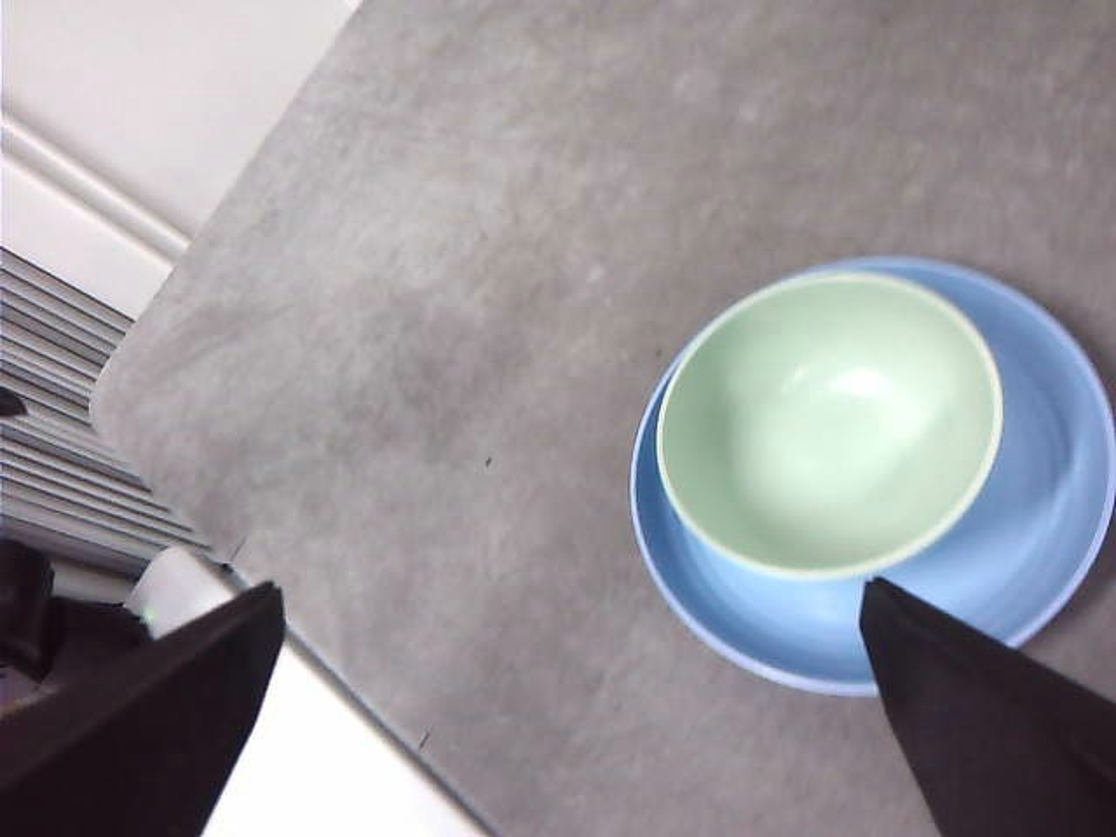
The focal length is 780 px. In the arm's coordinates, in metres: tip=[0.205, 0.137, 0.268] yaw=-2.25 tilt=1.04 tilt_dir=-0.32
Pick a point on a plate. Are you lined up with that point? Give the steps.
Plate: at (1017, 557)
Going straight down, the gripper lands at: (901, 792)
Error right in the image: about 0.063 m
Error up in the image: about 0.083 m
Image right, in the arm's axes = (cos(yaw), sin(yaw)) = (cos(-2.25), sin(-2.25)) = (-0.628, -0.778)
Image up, in the arm's axes = (-sin(yaw), cos(yaw)) = (0.778, -0.628)
Move = error right * image right + error up * image up = 0.063 * (-0.628, -0.778) + 0.083 * (0.778, -0.628) = (0.025, -0.101) m
Goal = tip + move = (0.205, 0.137) + (0.025, -0.101) = (0.230, 0.036) m
Length of the move = sqrt(0.025^2 + (-0.101)^2) = 0.104 m
Lined up (within 0.02 m)? 0.104 >= 0.02, so no
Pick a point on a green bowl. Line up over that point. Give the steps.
Green bowl: at (830, 422)
Going straight down, the gripper lands at: (901, 792)
Error right in the image: about 0.003 m
Error up in the image: about 0.162 m
Image right, in the arm's axes = (cos(yaw), sin(yaw)) = (cos(-2.25), sin(-2.25)) = (-0.628, -0.778)
Image up, in the arm's axes = (-sin(yaw), cos(yaw)) = (0.778, -0.628)
Move = error right * image right + error up * image up = 0.003 * (-0.628, -0.778) + 0.162 * (0.778, -0.628) = (0.124, -0.104) m
Goal = tip + move = (0.205, 0.137) + (0.124, -0.104) = (0.329, 0.033) m
Length of the move = sqrt(0.124^2 + (-0.104)^2) = 0.162 m
Lined up to begin with (within 0.02 m)? 0.162 >= 0.02, so no
